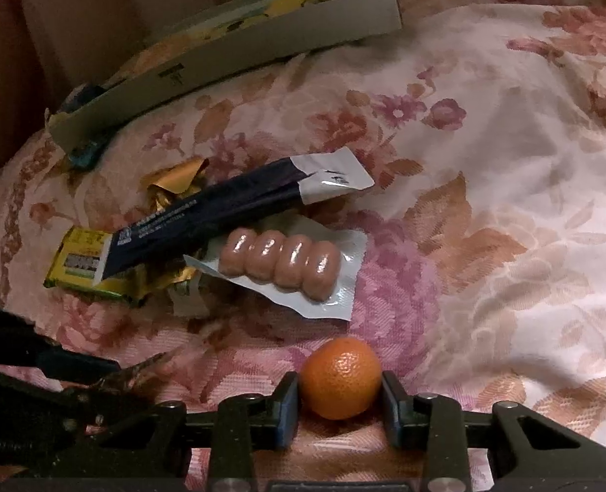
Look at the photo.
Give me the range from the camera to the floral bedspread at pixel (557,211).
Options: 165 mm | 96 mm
165 mm
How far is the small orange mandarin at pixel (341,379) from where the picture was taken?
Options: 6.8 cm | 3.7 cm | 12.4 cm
12.4 cm
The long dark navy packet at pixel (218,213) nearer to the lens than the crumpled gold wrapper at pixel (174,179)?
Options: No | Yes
Yes
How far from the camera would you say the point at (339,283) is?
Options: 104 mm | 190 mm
190 mm
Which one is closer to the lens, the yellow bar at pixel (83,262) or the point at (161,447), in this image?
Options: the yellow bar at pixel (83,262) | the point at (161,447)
the point at (161,447)
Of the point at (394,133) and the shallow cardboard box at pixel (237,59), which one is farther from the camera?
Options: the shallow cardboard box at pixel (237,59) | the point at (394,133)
the shallow cardboard box at pixel (237,59)
